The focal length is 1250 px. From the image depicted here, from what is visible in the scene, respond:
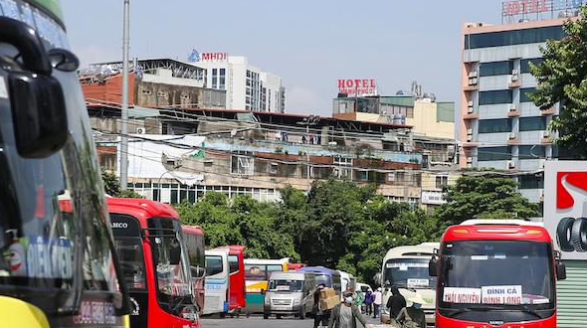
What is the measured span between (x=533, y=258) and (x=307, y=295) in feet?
124

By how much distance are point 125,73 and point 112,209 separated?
23.2 meters

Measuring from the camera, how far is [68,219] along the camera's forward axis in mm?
6905

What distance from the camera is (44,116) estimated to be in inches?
226

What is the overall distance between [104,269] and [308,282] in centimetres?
5555

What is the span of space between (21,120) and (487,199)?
246 feet

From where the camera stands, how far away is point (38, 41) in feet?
19.5

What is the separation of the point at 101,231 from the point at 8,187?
3.16 feet

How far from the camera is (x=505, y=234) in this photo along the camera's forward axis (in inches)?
975

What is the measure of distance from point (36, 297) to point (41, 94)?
4.10 ft

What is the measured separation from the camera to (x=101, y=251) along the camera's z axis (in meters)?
7.32

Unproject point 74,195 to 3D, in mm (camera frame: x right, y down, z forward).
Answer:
(-1231, 177, 7029)

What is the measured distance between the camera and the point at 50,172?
6838 millimetres

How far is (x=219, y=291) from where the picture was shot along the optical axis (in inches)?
2301

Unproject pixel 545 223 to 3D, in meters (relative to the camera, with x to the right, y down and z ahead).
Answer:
(6.37, 1.49, 31.37)

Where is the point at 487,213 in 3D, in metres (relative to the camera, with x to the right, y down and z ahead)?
(12.26, 3.12, 78.79)

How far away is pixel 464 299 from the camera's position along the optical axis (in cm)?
2415

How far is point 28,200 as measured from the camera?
21.8 feet
